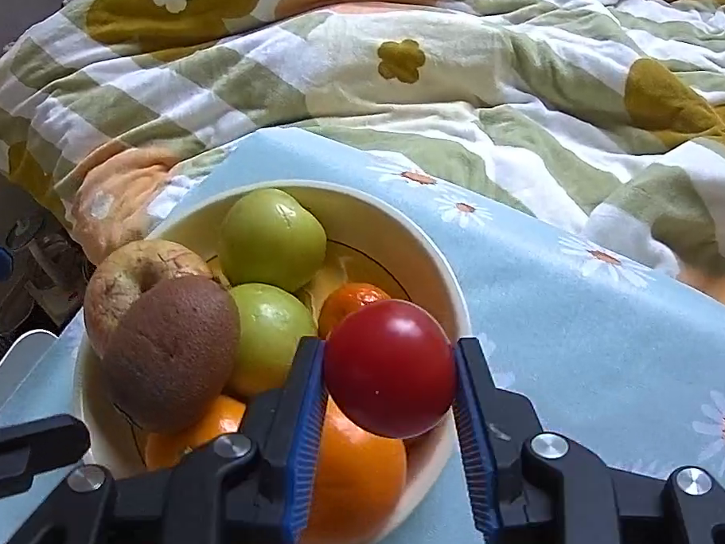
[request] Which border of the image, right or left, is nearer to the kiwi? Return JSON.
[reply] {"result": "left"}
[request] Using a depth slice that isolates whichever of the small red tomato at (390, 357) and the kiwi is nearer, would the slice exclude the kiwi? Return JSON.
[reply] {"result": "yes"}
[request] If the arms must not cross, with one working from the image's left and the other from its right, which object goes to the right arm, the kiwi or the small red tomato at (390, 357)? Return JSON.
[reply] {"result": "the small red tomato"}
